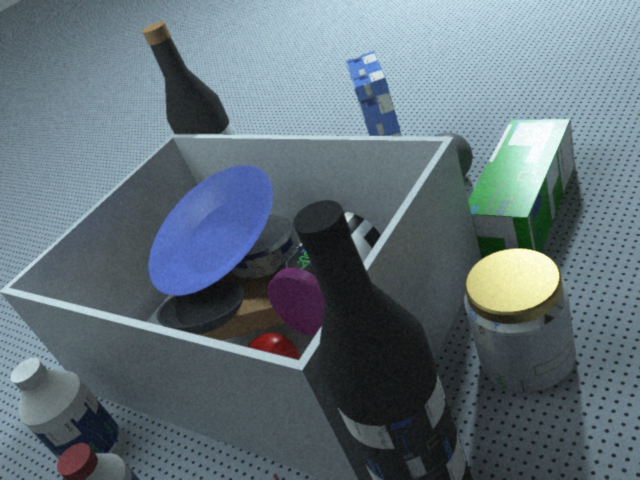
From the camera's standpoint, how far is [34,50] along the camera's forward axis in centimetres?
223.6

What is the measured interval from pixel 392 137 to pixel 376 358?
0.33 metres

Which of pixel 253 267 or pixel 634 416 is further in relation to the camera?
pixel 253 267

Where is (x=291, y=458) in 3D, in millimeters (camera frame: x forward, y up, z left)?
(602, -200, 26)

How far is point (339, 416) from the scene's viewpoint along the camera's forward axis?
0.52 metres

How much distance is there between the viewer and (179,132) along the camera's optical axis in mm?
869

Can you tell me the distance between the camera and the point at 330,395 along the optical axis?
50.8cm

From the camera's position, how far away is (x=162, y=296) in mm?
879

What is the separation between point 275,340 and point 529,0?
3.046 ft

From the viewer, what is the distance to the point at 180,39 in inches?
70.59

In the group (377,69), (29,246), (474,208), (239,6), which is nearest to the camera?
(474,208)

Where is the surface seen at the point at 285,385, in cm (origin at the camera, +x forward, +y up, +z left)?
(50.4, -11.1, 2.6)

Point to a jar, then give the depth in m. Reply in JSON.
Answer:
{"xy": [520, 319], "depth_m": 0.542}

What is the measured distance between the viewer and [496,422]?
586 mm

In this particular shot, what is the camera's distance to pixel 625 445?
53.3 centimetres

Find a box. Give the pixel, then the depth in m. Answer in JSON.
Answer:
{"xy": [523, 186], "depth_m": 0.719}

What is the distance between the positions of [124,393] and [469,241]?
41.1 centimetres

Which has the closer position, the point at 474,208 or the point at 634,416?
the point at 634,416

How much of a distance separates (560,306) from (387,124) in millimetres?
365
